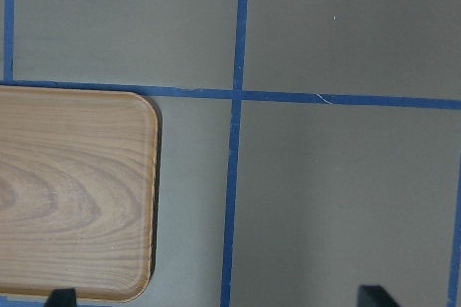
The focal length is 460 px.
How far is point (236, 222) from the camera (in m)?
0.495
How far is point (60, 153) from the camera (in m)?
0.494
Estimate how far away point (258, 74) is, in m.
0.486
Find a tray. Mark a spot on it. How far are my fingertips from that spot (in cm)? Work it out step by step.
Where the fingertips would meet: pixel (213, 299), depth ≈ 16.0 cm
Tray: pixel (8, 188), depth ≈ 49.8 cm
Forward = object depth − fingertip depth = 49.8 − 16.0 = 33.8 cm
Right of the fingertips ≈ -19.6 cm
Down from the fingertips ≈ 0.1 cm
Total distance = √(forward² + right² + down²) = √(33.8² + (-19.6)² + 0.1²) = 39.1 cm
